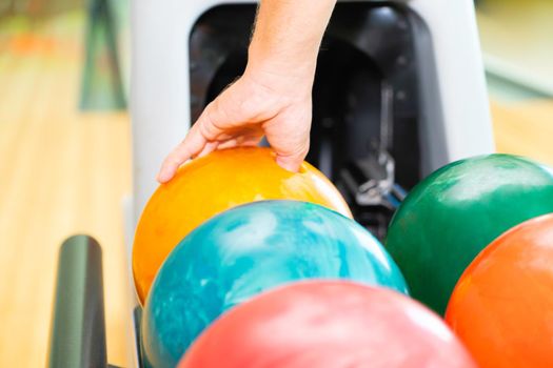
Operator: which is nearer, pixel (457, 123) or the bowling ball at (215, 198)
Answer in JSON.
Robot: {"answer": "bowling ball at (215, 198)"}
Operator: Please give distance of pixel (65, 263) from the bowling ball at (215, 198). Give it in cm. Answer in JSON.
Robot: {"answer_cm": 29.5}
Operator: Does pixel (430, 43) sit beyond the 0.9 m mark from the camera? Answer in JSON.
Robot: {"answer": true}
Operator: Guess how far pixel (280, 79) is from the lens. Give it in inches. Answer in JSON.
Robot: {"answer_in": 46.3}
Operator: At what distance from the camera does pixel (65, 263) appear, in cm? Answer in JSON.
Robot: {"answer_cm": 133.1}
